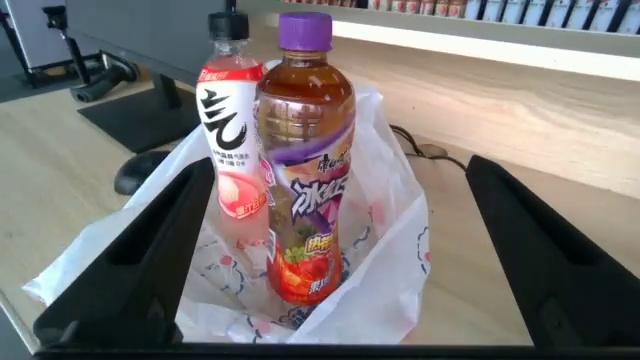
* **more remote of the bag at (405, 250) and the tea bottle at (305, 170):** bag
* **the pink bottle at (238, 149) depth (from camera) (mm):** 269
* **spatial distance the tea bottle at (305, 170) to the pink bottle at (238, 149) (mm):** 99
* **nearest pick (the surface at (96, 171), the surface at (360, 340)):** surface at (360, 340)
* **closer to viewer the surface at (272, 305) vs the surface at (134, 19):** surface at (272, 305)
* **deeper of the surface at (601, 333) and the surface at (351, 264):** surface at (351, 264)
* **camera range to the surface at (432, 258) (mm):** 328
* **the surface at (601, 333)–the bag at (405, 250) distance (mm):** 209
